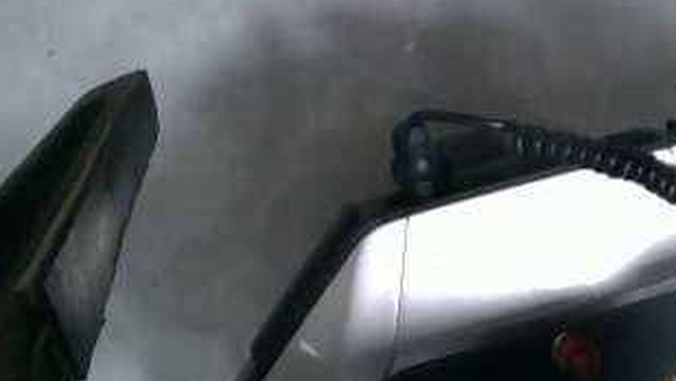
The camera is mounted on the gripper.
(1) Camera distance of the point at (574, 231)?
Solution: about 43.4 cm
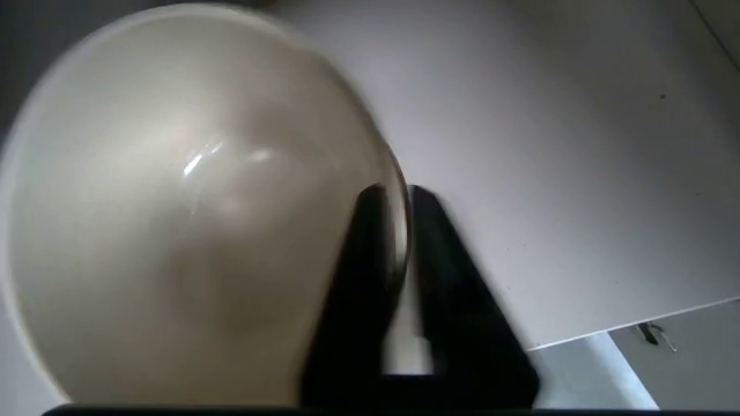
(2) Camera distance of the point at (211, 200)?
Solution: about 17.1 cm
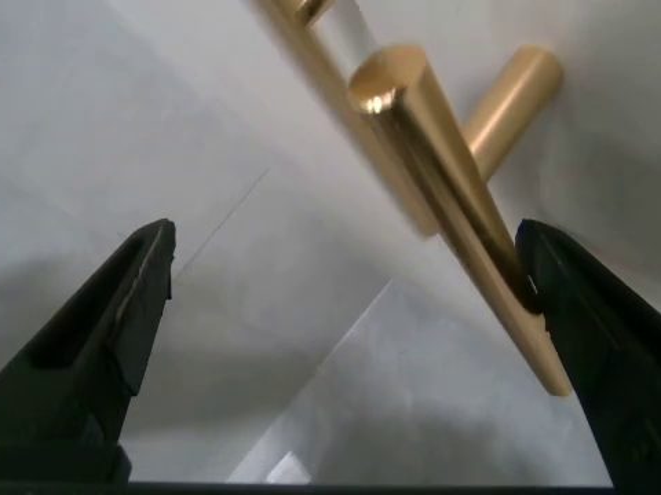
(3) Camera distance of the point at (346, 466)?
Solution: about 77.3 cm
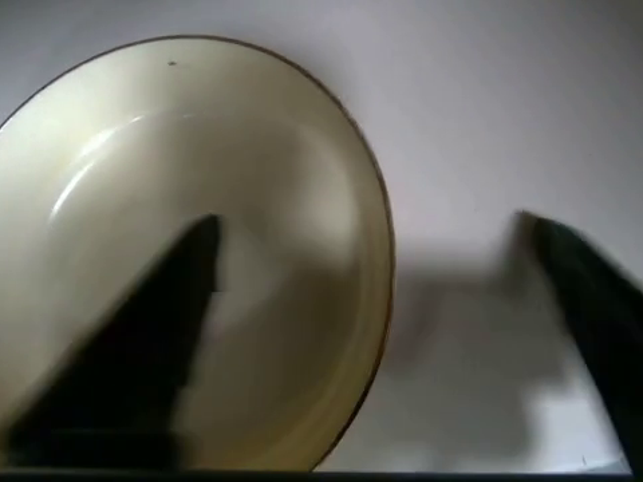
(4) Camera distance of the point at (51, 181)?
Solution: about 17.1 cm
